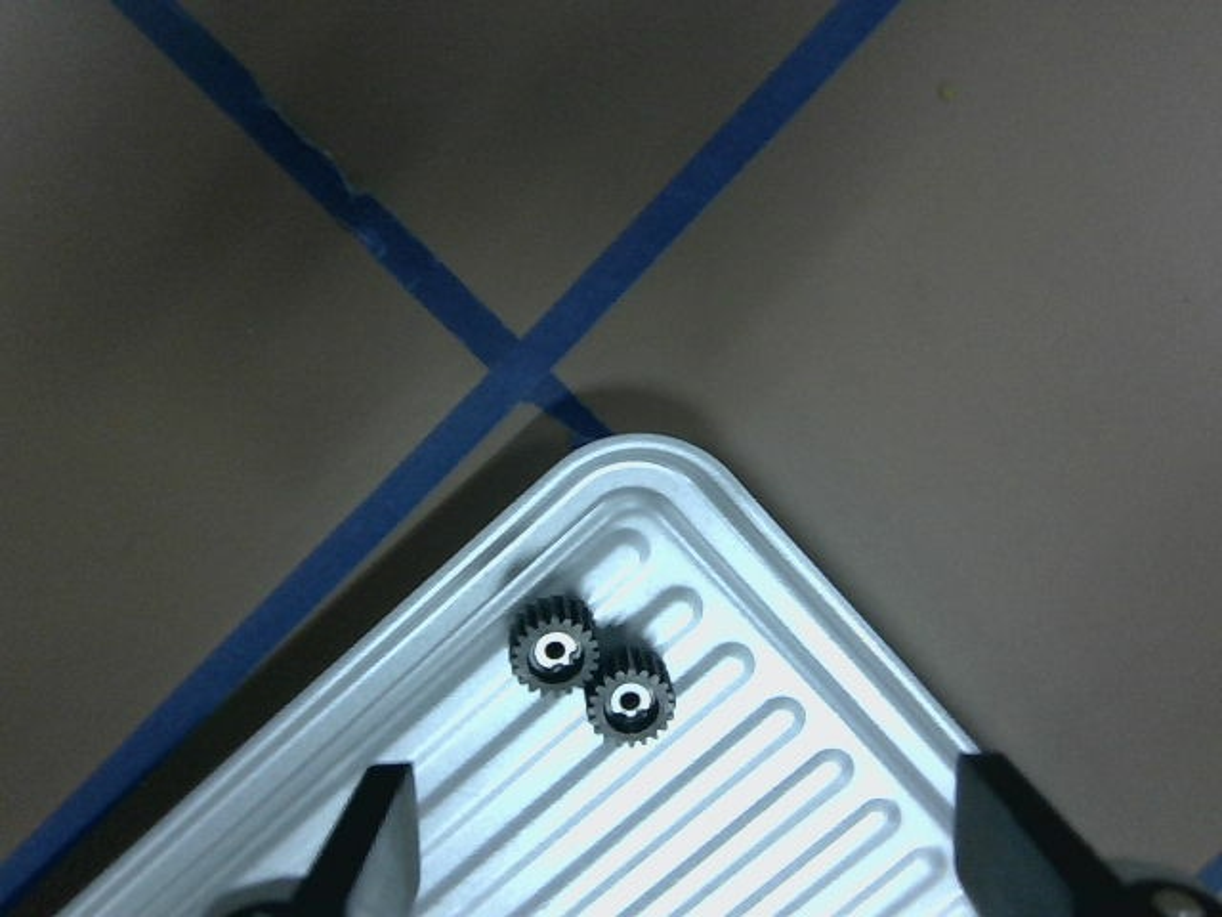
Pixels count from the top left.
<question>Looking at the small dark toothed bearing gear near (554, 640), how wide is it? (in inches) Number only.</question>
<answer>0.8</answer>
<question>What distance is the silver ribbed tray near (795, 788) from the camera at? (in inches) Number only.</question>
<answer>9.0</answer>
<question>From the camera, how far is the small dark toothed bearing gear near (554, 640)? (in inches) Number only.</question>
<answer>8.2</answer>
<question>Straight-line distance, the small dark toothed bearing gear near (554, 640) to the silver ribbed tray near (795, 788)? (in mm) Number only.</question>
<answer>76</answer>
